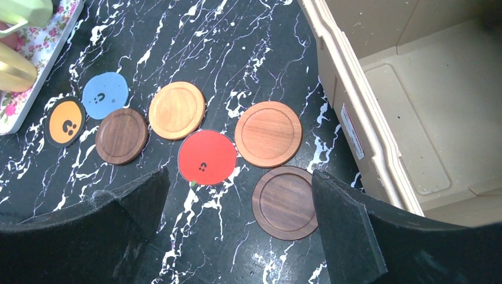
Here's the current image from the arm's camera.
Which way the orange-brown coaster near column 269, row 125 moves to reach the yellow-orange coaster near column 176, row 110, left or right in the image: left.
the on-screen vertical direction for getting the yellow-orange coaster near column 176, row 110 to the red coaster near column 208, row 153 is down
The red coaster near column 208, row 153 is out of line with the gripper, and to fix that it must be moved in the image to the right.
